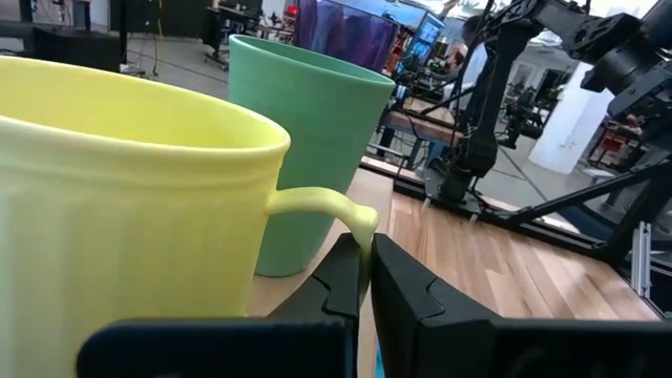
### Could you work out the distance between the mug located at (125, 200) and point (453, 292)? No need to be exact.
7 centimetres

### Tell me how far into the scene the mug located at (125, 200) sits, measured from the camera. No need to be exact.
6 centimetres

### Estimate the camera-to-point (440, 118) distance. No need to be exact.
192 centimetres

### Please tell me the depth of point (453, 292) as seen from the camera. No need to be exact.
7 centimetres

